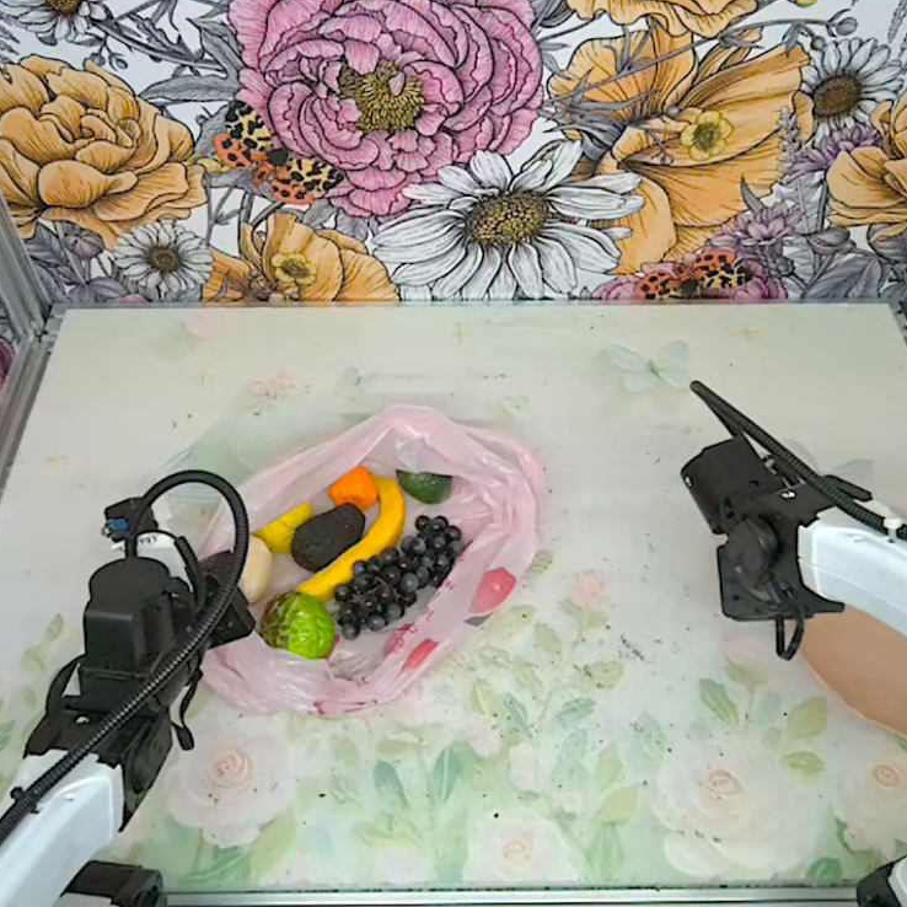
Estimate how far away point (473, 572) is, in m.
0.93
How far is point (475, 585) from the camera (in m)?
0.91
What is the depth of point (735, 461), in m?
0.76
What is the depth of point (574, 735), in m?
0.88
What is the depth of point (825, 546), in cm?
62.8
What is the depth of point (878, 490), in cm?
106.2
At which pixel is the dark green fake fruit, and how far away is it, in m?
(431, 488), 1.011 m
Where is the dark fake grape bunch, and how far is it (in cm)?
(377, 591), 93.0 cm
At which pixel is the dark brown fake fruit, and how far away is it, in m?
(323, 536), 0.965 m
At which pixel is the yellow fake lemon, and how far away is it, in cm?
(278, 535), 96.4 cm
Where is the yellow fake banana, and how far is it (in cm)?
(393, 504), 101.2 cm
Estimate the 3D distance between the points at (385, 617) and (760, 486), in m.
0.39
